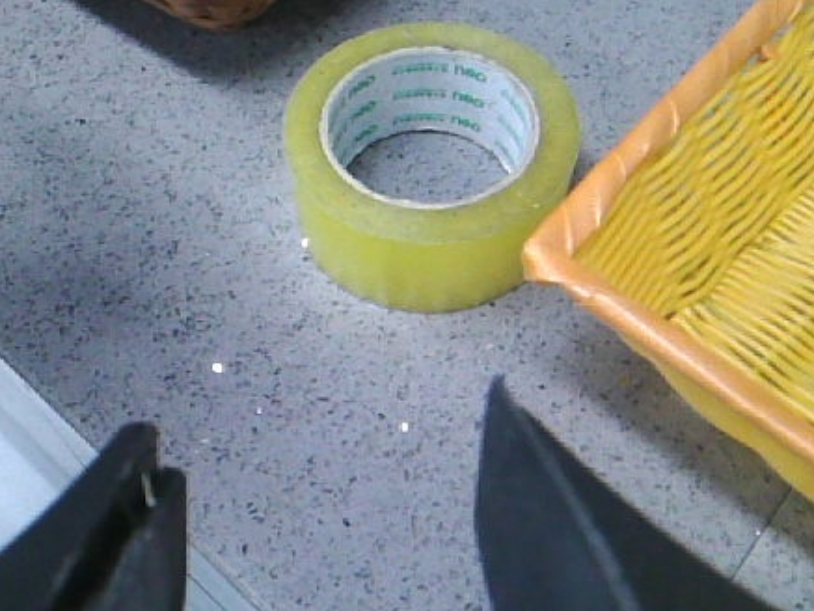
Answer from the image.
The off-center distance of the yellow basket at (736, 239) from the gripper centerline is 15.1 cm right.
The forward offset of the yellow basket at (736, 239) from the gripper's fingertips along the tool axis is 21.5 cm.
The tape at (464, 81) is positioned to the gripper's right.
Looking down the gripper's axis, the fingertips are behind the tape at (464, 81) by 27.7 cm.
